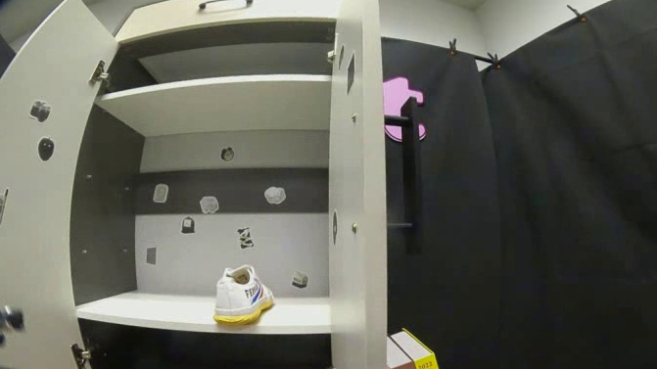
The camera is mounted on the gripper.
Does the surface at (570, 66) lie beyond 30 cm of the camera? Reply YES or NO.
YES
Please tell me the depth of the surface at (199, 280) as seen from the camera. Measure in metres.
Estimated at 0.701 m.
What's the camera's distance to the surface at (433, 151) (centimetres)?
It's roughly 99.2 cm from the lens.
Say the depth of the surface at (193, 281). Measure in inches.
Close to 27.5 in.
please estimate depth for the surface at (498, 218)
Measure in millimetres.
That's 933 mm.
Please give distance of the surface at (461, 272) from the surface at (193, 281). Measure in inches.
About 30.8 in apart.
